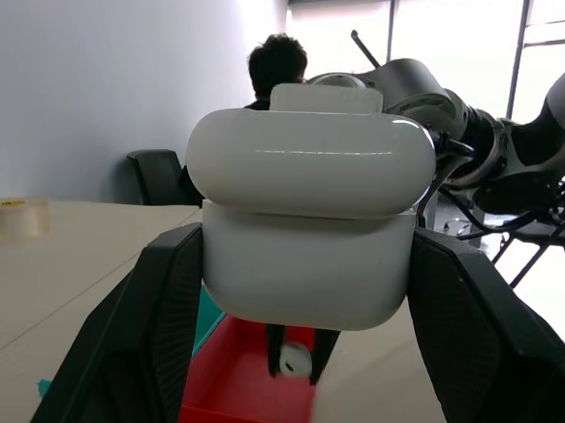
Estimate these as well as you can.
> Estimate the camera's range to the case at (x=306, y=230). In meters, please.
It's 0.088 m away.
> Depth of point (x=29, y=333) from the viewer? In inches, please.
About 14.8 in.
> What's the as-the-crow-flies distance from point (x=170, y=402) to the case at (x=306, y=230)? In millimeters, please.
Looks like 44 mm.
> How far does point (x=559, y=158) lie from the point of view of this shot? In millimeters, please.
It's 313 mm away.
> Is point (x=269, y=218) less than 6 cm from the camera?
nope
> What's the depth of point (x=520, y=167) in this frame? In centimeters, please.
33.0 cm or so.
